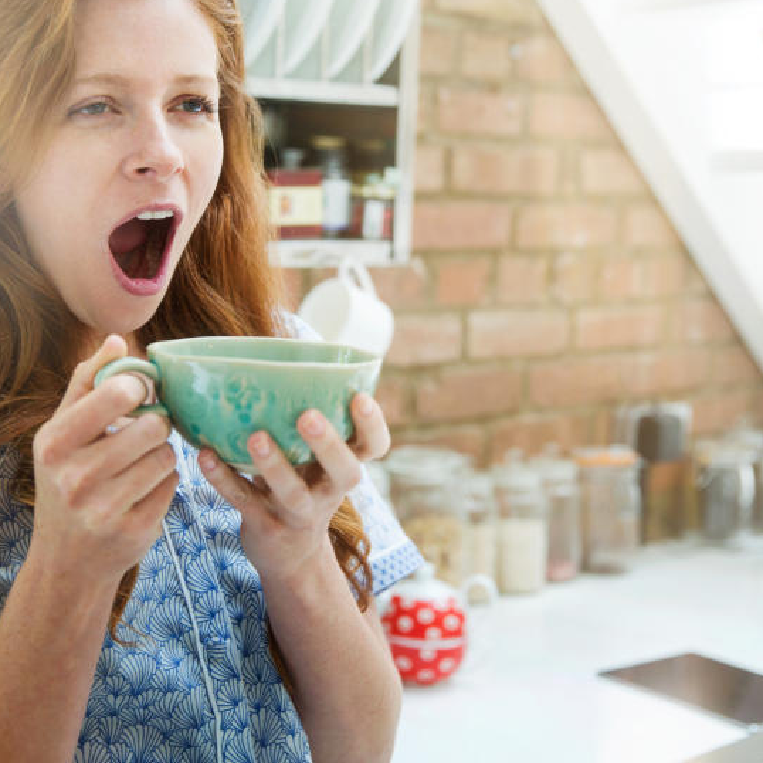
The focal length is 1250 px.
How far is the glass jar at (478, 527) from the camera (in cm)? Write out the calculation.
Edge pixels: (480, 472), (483, 575)
Physical span ≈ 15.9 cm
Span in the image = √((483 − 480)² + (575 − 472)²) = 103 px
Depth = focal length × physical span ÷ span in the image = 1250 × 15.9 ÷ 103 = 193.0 cm
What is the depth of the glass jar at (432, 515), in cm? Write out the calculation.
Edge pixels: (443, 448), (441, 579)
Physical span ≈ 19.2 cm
Span in the image = √((443 − 441)² + (579 − 448)²) = 131 px
Depth = focal length × physical span ÷ span in the image = 1250 × 19.2 ÷ 131 = 183.2 cm
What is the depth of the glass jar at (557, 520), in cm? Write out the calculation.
Edge pixels: (556, 456), (566, 581)
Physical span ≈ 20.4 cm
Span in the image = √((566 − 556)² + (581 − 456)²) = 125 px
Depth = focal length × physical span ÷ span in the image = 1250 × 20.4 ÷ 125 = 204.0 cm
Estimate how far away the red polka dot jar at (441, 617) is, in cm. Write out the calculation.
Edge pixels: (427, 562), (427, 687)
Physical span ≈ 15.3 cm
Span in the image = 687 − 562 = 125 px
Depth = focal length × physical span ÷ span in the image = 1250 × 15.3 ÷ 125 = 153.0 cm
